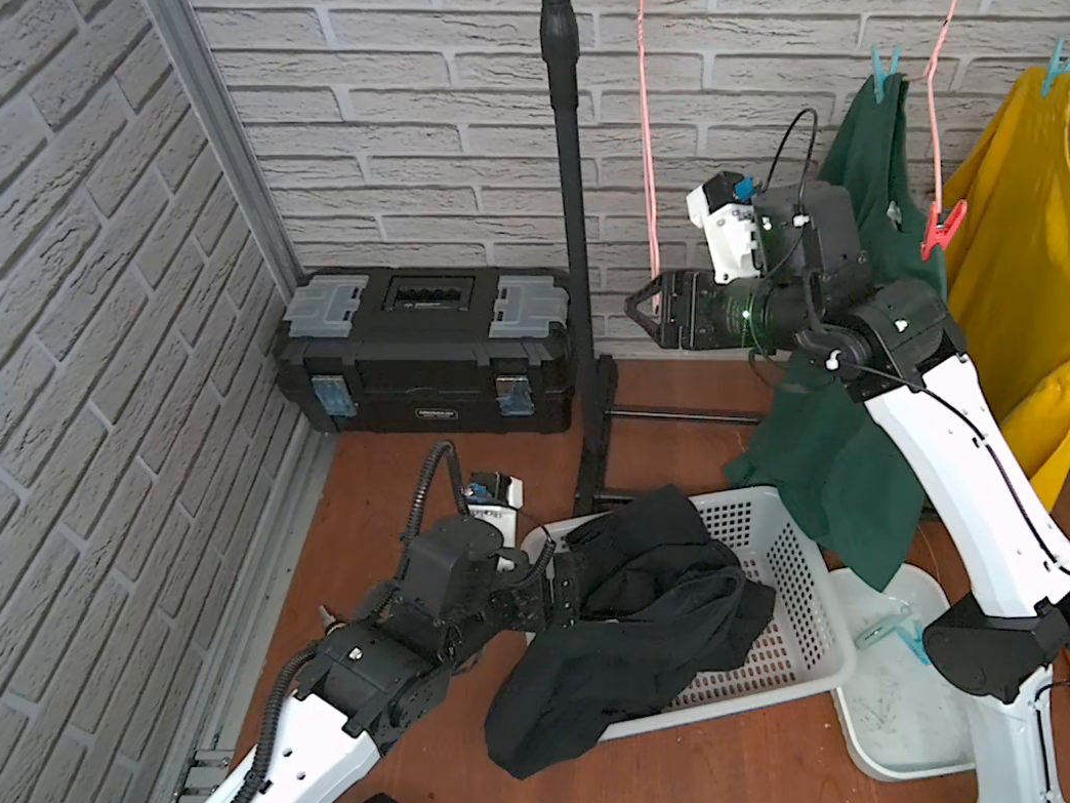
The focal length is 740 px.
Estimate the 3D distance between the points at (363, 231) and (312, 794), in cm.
83.6
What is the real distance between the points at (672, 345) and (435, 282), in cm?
58.4
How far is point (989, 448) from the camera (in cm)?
50.3
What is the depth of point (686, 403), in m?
1.184
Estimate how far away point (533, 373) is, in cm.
101.7
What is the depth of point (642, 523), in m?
0.920
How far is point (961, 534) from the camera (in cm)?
52.3
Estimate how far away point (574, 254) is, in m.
0.805
